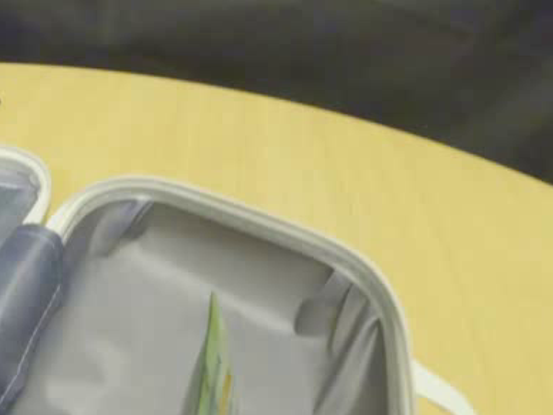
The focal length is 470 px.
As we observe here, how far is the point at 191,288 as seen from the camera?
1.049ft

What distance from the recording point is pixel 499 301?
414 millimetres

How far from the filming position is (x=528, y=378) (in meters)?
0.336

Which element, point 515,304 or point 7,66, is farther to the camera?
point 7,66

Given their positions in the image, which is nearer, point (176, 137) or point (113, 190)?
point (113, 190)

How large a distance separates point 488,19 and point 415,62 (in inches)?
7.60

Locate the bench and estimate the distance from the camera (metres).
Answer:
(499,230), 0.535 metres

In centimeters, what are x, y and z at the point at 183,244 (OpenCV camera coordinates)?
(-6.8, 3.0, 32.7)

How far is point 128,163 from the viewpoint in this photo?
44.1 centimetres

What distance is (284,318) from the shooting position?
0.314 metres

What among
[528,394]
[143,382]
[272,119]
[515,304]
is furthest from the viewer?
[272,119]

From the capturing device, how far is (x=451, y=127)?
874 mm

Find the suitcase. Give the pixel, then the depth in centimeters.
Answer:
(171,330), 28.9 centimeters

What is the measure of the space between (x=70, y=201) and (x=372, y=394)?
9.66 inches

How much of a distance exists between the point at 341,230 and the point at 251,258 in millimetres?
140

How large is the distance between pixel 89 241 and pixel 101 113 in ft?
0.916

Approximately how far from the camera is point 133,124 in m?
0.512

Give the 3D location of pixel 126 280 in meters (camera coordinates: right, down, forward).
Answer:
(-0.107, 0.058, 0.310)

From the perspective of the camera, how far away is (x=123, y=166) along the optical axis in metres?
0.434
